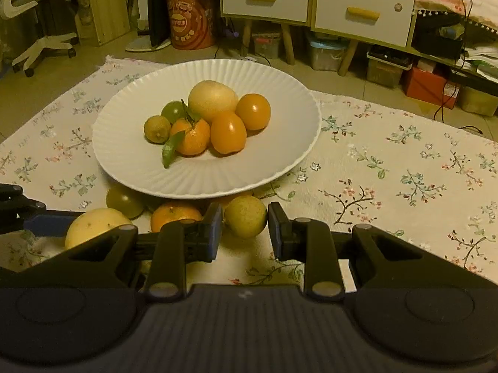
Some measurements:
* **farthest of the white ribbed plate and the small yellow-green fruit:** The white ribbed plate
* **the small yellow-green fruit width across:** 2.3cm
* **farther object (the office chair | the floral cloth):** The office chair
